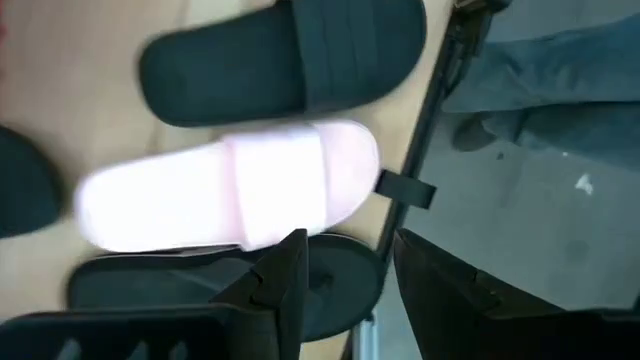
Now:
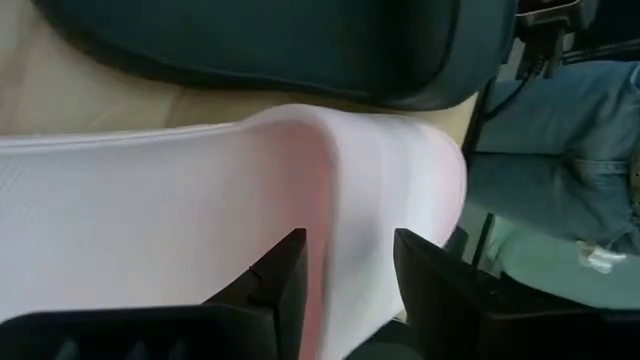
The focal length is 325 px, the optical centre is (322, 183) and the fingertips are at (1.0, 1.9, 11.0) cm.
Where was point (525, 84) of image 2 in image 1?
[465, 62]
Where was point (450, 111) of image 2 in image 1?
[394, 96]
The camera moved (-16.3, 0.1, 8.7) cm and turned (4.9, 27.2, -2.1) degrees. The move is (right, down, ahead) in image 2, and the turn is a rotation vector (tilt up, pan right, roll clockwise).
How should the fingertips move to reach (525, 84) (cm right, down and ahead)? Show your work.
Match in image 1: (465, 62)
Lens distortion: small
Without the rotation = (465, 62) rotated by (-4.9, -27.2, 2.1) degrees = (304, 104)
Parallax in x = 304 − 525 = -221 px
Pixels from centre = 304 − 322 = -18 px
Depth = (focal length × move right − pixels from centre × move ahead) ÷ parallax = (325 × (-16.3) − (-18) × 8.7) ÷ (-221) = (-5297.5 − (-156.6)) ÷ (-221) = -5140.9 ÷ (-221) = 23.3 cm
Right of the camera ≈ 14.8 cm
Down from the camera ≈ -7.2 cm
Offset = (right, down, depth) − fingertips = (14.8, -7.2, 23.3) − (1.0, 1.9, 11.0) = (13.8, -9.1, 12.3) cm
Between the fingers? no
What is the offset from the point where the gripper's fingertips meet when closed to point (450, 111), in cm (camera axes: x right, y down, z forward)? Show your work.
Match in image 1: (394, 96)
Lens distortion: small
Without the rotation = (394, 96) rotated by (-4.9, -27.2, 2.1) degrees = (239, 125)
Parallax in x = 239 − 450 = -211 px
Pixels from centre = 239 − 322 = -83 px
Depth = (focal length × move right − pixels from centre × move ahead) ÷ parallax = (325 × (-16.3) − (-83) × 8.7) ÷ (-211) = (-5297.5 − (-722.1)) ÷ (-211) = -4575.4 ÷ (-211) = 21.7 cm
Right of the camera = (x − centre x) × depth ÷ focal length = (450 − 322) × 21.7 ÷ 325 = 8.5 cm
Down from the camera = (y − centre y) × depth ÷ focal length = (111 − 183) × 21.7 ÷ 325 = -4.8 cm
Offset = (right, down, depth) − fingertips = (8.5, -4.8, 21.7) − (1.0, 1.9, 11.0) = (7.5, -6.7, 10.7) cm
Between the fingers? no
